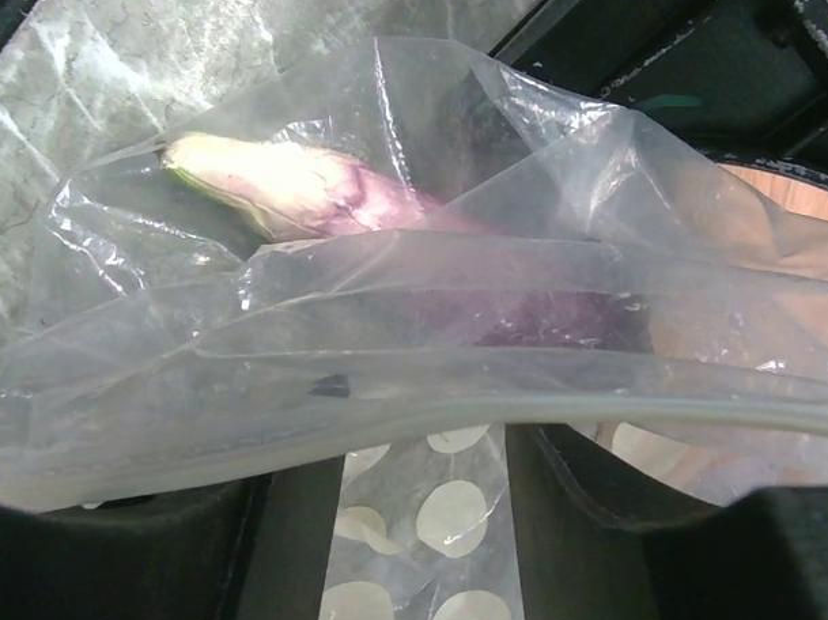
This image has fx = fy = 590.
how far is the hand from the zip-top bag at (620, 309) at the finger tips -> 5.3 centimetres.
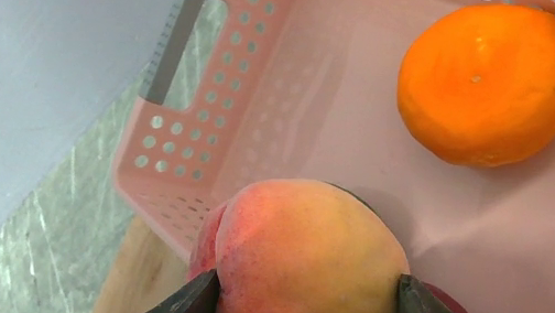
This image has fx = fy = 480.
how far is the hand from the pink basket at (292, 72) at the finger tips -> 23.9 centimetres.
